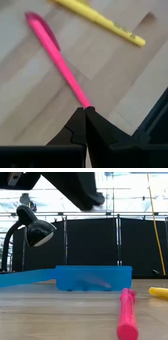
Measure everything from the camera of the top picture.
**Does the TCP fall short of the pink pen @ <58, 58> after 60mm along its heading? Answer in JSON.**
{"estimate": true}

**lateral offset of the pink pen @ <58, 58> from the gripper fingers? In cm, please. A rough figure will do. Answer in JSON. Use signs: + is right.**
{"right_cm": -2}

